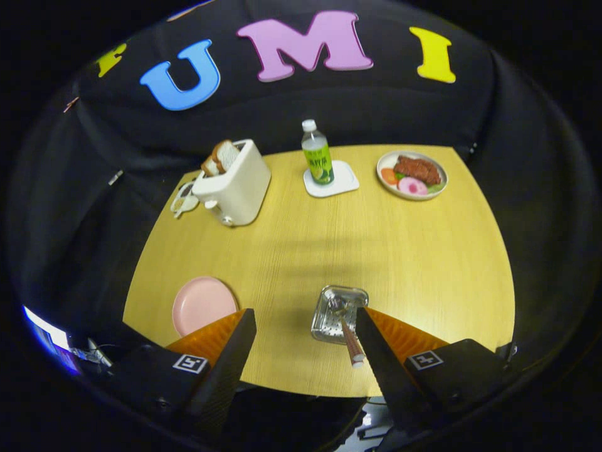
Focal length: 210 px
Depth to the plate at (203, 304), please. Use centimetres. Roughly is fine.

44

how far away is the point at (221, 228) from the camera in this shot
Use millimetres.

585

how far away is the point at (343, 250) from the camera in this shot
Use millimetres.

431

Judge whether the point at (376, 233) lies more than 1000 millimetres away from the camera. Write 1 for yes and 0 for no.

0

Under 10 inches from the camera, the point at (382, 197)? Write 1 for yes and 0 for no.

0

